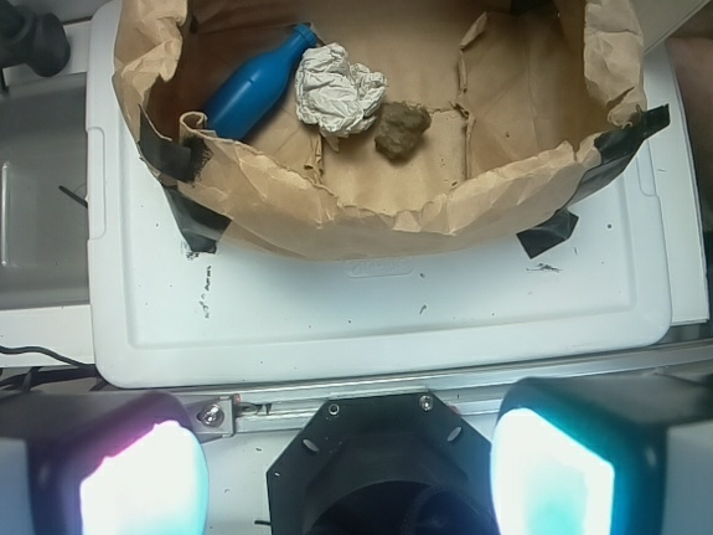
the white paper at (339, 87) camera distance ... 26 cm
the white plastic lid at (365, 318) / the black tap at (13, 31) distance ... 33 cm
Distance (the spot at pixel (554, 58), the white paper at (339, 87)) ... 16 cm
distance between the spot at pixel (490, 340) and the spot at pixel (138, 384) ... 25 cm
